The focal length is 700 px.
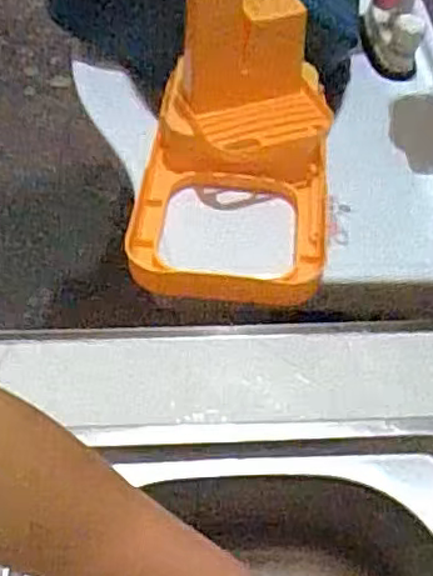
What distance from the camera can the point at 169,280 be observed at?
0.684m

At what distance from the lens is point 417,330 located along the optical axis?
0.660 m

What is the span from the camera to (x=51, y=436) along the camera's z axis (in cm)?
37.1

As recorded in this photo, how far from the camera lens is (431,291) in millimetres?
743

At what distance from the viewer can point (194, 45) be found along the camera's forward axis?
0.817 m

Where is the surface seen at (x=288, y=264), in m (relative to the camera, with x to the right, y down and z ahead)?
(0.070, -0.022, 0.686)

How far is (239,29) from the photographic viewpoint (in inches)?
30.77

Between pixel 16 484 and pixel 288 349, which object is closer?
pixel 16 484

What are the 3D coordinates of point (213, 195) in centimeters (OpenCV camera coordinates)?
(-0.4, -10.3, 79.5)

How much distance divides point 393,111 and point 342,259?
0.275 metres

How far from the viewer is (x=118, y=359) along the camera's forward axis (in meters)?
0.623

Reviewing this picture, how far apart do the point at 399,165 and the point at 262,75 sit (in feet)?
0.633

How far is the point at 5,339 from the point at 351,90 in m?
0.538

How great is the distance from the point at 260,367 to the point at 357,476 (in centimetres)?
12.6

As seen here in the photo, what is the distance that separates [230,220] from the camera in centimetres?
75.8

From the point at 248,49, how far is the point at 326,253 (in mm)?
260

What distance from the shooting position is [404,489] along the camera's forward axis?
1.912 feet

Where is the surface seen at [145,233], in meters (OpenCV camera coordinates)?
(-0.076, -0.058, 0.754)

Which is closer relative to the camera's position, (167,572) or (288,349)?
(167,572)

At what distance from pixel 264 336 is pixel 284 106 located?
286 millimetres
